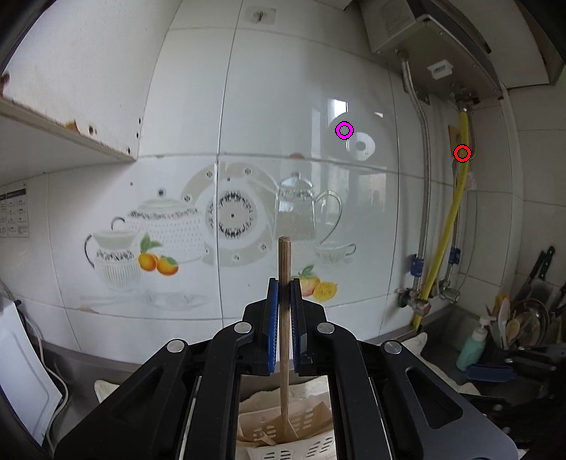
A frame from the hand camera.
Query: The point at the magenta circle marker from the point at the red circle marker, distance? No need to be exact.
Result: 27 centimetres
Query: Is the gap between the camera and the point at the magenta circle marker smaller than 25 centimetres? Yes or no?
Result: No
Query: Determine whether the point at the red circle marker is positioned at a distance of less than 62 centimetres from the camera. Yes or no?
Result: Yes
